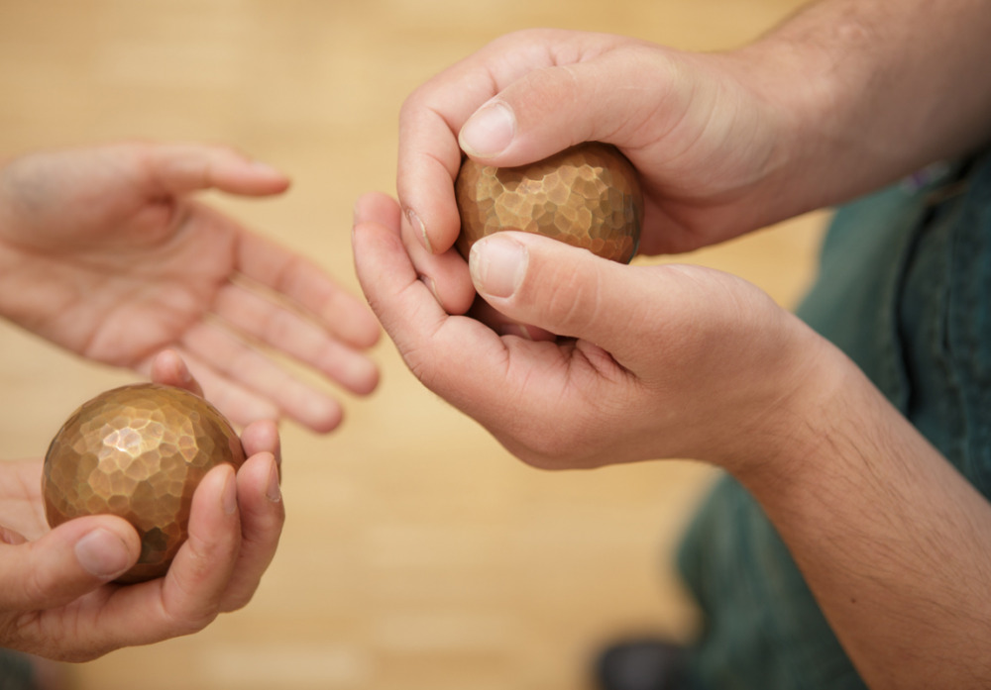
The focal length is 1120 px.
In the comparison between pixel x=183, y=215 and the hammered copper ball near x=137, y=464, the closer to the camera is the hammered copper ball near x=137, y=464.
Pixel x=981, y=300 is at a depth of 38.7 centimeters.
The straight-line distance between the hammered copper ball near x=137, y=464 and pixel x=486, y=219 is 14.1 centimeters.
